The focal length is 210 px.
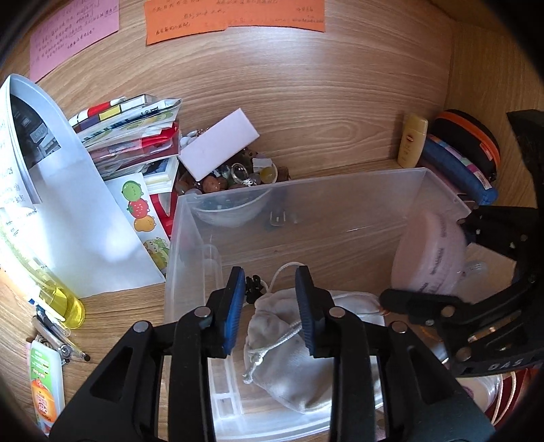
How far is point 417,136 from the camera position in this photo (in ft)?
0.88

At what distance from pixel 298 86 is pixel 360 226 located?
0.613ft

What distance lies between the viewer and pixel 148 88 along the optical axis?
6.61 inches

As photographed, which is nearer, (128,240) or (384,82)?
(128,240)

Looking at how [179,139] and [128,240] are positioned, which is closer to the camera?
[128,240]

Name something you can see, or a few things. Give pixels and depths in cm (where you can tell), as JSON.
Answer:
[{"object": "worktop", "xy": [113, 302], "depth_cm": 16.2}, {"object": "black cord clip", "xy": [253, 288]}, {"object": "clear bin", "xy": [340, 191]}, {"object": "grey pouch", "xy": [295, 357], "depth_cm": 8.7}]

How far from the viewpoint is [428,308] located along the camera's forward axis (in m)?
0.08

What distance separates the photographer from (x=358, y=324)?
6.8 centimetres

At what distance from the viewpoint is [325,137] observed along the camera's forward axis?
0.927 feet

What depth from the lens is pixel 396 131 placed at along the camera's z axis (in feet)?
1.02

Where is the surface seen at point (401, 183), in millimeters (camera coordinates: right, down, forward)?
(137, -39, 189)

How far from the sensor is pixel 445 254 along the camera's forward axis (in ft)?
0.27

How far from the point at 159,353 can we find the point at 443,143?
0.45 metres

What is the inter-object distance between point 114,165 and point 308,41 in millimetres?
246

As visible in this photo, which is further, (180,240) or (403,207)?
(403,207)

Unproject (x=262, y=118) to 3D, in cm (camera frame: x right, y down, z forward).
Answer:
(-1.2, -12.7, 23.9)

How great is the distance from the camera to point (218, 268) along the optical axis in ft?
0.61

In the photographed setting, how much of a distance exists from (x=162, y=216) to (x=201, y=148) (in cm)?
6.9
